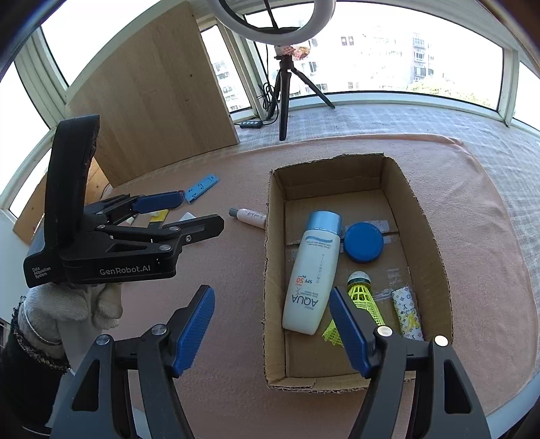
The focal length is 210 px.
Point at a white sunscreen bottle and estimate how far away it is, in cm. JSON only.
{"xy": [312, 280], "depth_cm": 21.0}
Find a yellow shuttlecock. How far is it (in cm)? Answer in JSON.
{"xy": [366, 303], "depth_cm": 17.0}
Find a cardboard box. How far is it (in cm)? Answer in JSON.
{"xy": [275, 270], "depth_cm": 22.3}
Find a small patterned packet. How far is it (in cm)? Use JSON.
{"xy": [409, 312], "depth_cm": 17.0}
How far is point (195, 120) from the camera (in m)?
0.43
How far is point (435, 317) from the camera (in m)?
0.14
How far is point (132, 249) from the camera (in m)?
0.11
